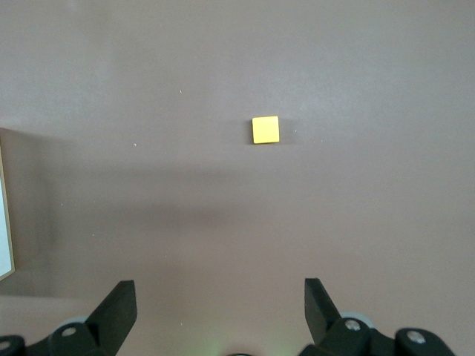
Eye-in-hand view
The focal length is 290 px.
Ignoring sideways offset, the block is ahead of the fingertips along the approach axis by 41.5 cm.
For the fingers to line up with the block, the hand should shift 6.8 cm right.
